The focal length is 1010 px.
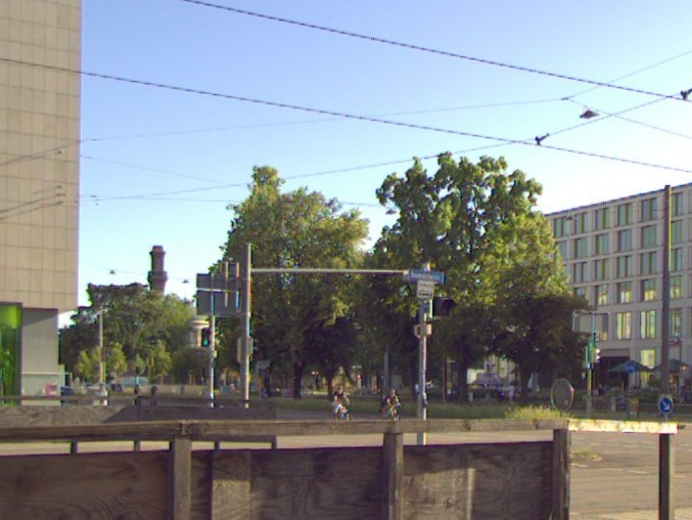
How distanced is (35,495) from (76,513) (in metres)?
0.24

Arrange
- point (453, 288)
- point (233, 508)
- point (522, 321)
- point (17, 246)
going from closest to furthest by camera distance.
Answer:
point (233, 508) < point (17, 246) < point (522, 321) < point (453, 288)

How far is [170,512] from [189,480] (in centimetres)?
24

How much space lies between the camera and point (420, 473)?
257 inches

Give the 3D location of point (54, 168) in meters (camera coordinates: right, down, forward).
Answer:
(-11.19, -3.28, 39.84)

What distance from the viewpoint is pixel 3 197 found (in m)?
38.9

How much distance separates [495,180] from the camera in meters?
66.9

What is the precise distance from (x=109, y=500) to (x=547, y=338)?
54.6m

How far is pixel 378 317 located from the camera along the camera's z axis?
71978 millimetres

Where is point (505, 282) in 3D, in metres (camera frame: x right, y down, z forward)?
(9.31, 1.29, 58.51)

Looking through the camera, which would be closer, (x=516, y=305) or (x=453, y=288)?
(x=516, y=305)

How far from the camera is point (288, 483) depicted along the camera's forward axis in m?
6.08

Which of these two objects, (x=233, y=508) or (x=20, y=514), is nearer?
(x=20, y=514)

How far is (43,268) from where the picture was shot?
3926 centimetres

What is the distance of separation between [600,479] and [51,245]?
29.4m

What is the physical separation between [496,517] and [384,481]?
1014 millimetres

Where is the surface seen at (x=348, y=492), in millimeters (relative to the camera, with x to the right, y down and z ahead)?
(13, 1414, 6266)

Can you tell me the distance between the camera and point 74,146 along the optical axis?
40.3m

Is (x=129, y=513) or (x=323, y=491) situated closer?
(x=129, y=513)

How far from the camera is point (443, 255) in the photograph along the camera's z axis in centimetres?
6588

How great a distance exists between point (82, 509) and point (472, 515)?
8.73 ft

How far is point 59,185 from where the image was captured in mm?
39844

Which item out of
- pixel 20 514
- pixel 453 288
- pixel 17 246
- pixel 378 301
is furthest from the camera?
pixel 378 301
